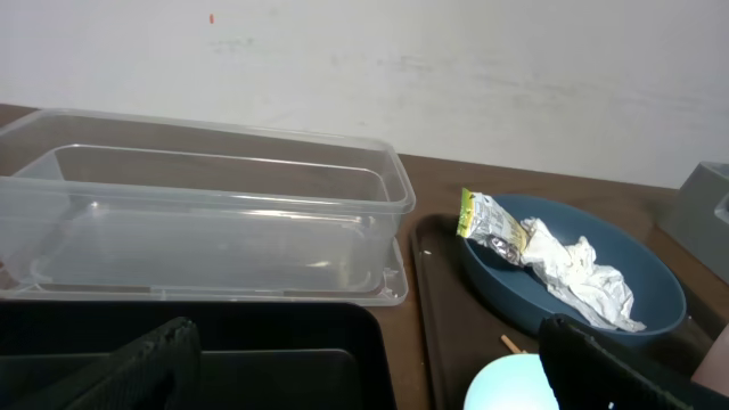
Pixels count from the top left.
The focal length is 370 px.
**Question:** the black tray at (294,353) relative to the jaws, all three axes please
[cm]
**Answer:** 5.3 cm left, 14.4 cm down, 12.4 cm forward.

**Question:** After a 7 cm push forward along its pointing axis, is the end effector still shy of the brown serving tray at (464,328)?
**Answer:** Yes.

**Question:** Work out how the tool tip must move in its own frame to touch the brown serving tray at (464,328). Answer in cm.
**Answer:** 8.3 cm right, 16.1 cm down, 16.6 cm forward.

